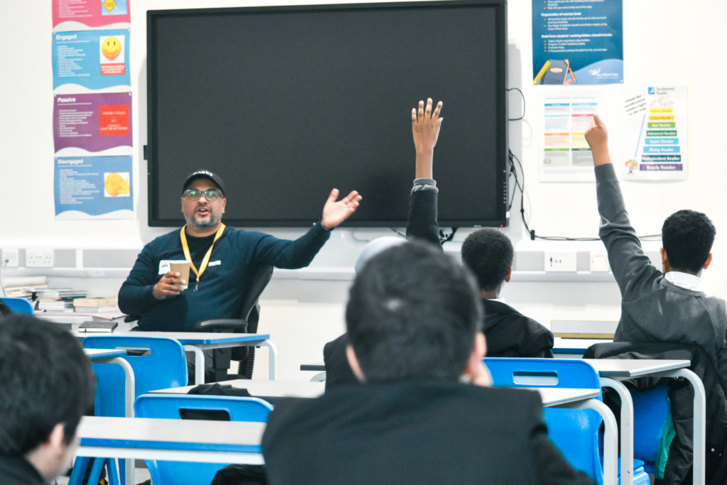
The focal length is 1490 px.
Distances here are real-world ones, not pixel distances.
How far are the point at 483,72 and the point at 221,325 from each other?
2.65 meters

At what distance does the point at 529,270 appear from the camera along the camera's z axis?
8.87 metres

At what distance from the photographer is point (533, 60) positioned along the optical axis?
898 centimetres

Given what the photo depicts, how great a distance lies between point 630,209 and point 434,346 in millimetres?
7330

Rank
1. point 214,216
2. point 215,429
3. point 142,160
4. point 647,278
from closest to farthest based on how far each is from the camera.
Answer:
1. point 215,429
2. point 647,278
3. point 214,216
4. point 142,160

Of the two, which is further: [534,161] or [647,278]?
[534,161]

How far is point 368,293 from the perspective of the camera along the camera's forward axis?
5.58 feet

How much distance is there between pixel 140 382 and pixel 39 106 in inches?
192

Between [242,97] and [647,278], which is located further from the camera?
[242,97]

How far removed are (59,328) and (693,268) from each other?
351 cm

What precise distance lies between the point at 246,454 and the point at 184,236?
5855mm

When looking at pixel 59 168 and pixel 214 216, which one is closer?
pixel 214 216

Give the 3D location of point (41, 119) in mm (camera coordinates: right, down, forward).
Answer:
(-2205, -841, 10227)

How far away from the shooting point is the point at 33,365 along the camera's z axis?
76.7 inches

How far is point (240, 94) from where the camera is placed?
9430mm

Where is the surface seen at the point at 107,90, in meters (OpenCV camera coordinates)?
(-1.71, -1.02, 9.98)

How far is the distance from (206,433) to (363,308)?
1.19 m

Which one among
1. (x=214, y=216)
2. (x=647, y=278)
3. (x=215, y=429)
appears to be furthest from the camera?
(x=214, y=216)

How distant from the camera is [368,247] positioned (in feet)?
13.0

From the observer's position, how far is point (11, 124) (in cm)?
1030

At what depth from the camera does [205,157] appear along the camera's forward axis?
9.54 metres

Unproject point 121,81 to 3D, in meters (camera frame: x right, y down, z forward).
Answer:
(-1.62, -1.07, 9.95)

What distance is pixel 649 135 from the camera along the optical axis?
8773 mm
